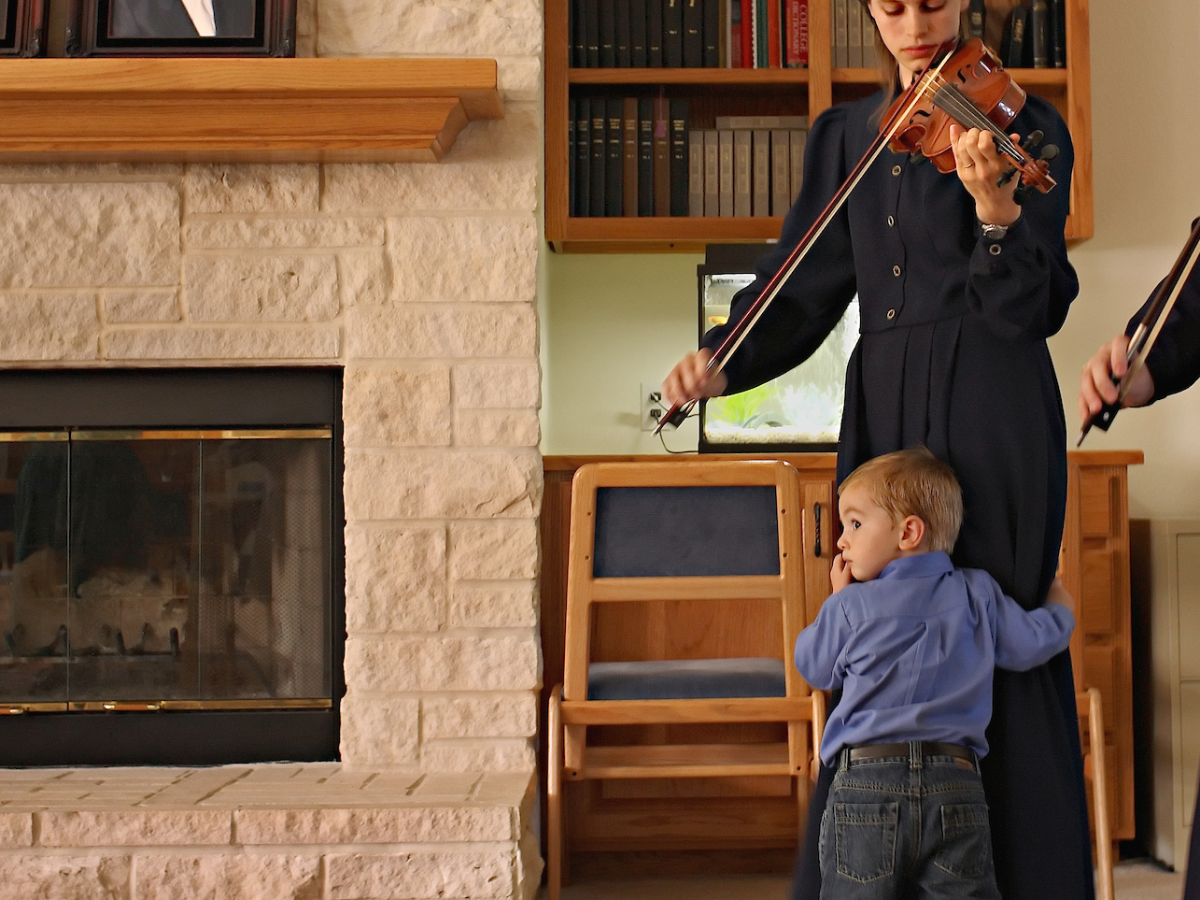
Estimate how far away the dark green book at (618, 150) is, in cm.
343.0
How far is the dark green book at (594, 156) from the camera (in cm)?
342.0
